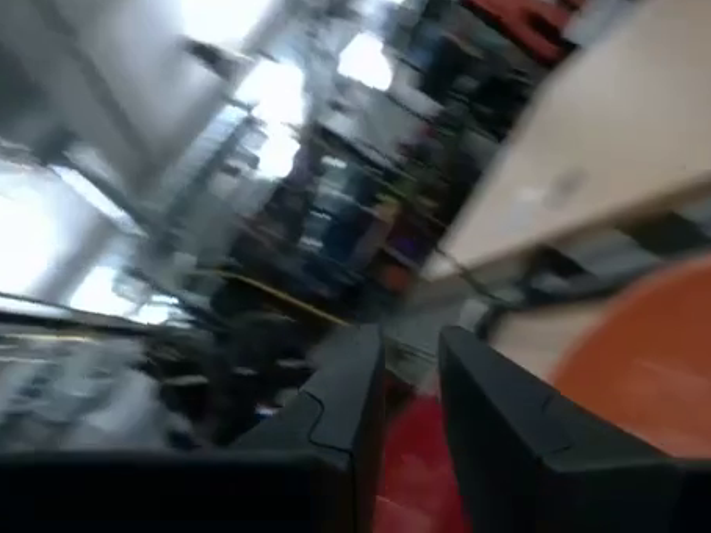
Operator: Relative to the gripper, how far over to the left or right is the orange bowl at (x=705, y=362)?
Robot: Right: 0.182 m.
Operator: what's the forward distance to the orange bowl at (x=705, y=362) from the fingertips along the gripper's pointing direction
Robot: 0.147 m.
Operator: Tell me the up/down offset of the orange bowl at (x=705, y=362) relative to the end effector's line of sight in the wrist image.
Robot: Down: 0.101 m.
